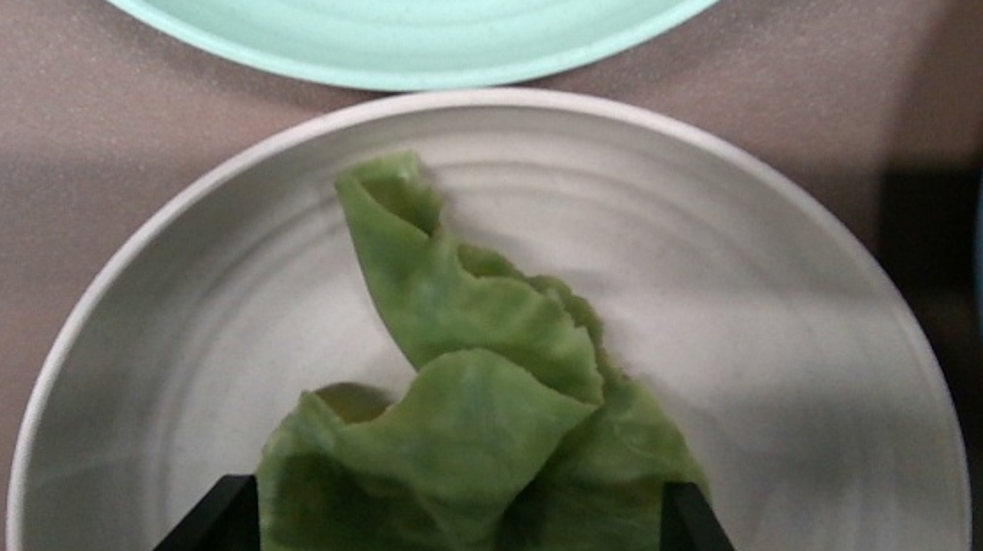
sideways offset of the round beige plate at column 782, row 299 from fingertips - right: 7.0 centimeters
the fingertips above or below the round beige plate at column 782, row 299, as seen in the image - below
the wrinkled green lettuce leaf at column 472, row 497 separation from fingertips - 2.8 centimeters
